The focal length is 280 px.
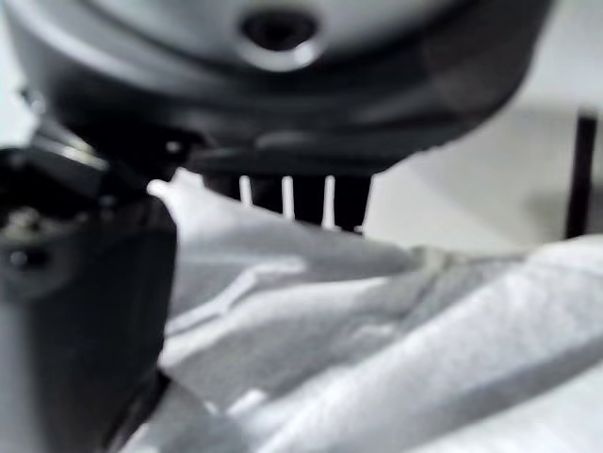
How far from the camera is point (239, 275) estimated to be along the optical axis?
0.118m

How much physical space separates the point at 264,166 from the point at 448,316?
85mm

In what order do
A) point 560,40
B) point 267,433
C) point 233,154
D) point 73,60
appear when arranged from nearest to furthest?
point 73,60 → point 233,154 → point 267,433 → point 560,40

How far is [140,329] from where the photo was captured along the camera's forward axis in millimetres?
68

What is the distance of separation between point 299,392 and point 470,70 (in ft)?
0.341

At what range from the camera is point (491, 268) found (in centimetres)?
9.9

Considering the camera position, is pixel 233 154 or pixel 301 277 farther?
pixel 301 277

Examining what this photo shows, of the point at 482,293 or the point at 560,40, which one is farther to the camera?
the point at 560,40

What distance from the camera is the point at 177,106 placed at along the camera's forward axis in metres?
0.051

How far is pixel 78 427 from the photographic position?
0.210 feet

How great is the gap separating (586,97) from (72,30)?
0.321 metres

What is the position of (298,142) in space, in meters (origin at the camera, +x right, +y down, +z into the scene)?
(-0.001, -0.020, 0.060)

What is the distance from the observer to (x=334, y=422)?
0.095 meters

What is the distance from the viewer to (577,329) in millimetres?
93

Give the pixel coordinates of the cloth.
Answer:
(376, 330)

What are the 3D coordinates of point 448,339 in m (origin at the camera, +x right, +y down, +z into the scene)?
(0.053, 0.037, 0.102)

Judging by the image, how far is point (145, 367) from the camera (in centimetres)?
7.4
